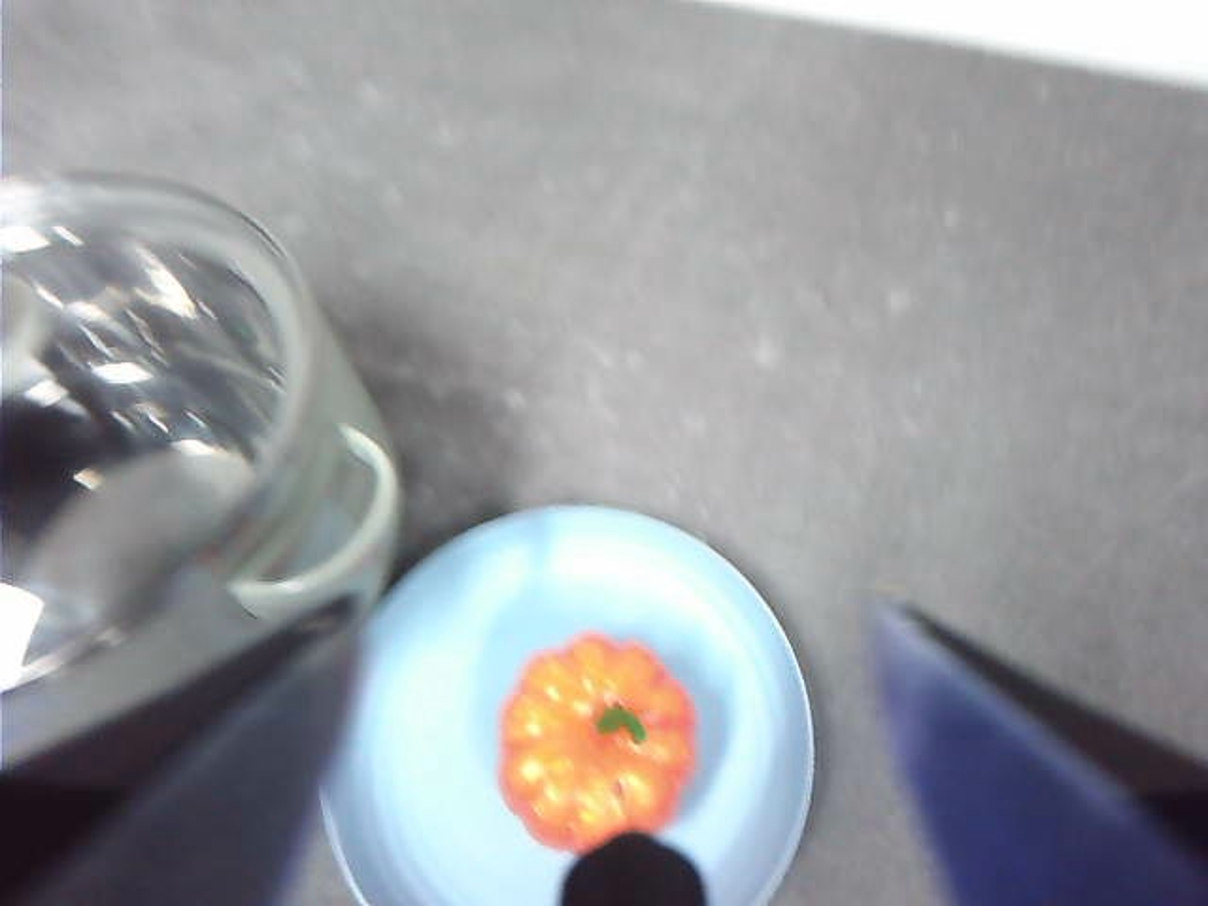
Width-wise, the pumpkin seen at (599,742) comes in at 7.3 cm.
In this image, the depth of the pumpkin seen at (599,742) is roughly 31.3 cm.
